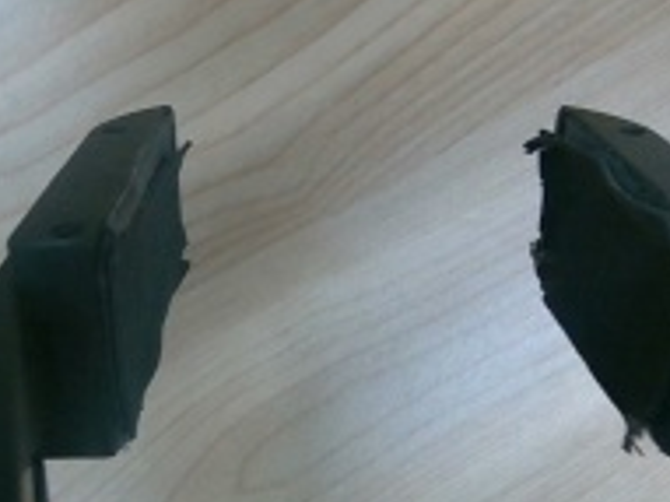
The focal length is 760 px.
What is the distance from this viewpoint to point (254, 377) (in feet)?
0.602

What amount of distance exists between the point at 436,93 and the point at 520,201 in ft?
0.114

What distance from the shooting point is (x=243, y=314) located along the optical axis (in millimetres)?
183

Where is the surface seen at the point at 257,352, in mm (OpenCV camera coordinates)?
(-19, 24, 184)

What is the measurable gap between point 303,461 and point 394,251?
0.055 metres

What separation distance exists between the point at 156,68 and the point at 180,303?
0.187ft

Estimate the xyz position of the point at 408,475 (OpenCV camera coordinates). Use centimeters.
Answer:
(1.8, 5.4, 18.9)

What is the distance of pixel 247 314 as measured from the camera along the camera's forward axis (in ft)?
0.601

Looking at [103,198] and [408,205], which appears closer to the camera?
[103,198]

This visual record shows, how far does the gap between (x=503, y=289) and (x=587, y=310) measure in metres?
0.093

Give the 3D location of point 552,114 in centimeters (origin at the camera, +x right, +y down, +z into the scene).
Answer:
(5.6, -3.6, 19.6)

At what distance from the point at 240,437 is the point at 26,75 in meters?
0.100

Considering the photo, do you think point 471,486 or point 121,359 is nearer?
point 121,359

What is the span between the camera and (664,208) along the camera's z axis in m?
0.086

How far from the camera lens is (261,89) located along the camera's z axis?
0.184 metres

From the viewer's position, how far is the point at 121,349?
8.3 cm

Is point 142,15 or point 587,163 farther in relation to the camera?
point 142,15

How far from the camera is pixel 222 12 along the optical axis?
0.183 metres

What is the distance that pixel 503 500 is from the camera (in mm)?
193

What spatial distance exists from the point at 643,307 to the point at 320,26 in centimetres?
12.3

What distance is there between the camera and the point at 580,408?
0.196m
